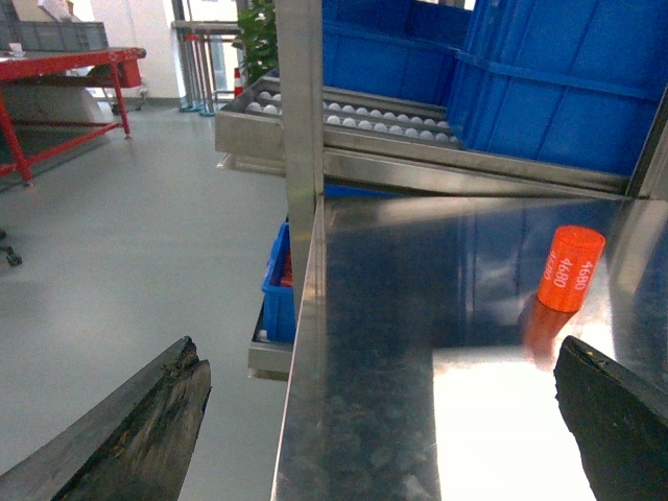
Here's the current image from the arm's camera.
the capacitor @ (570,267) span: 0.094 m
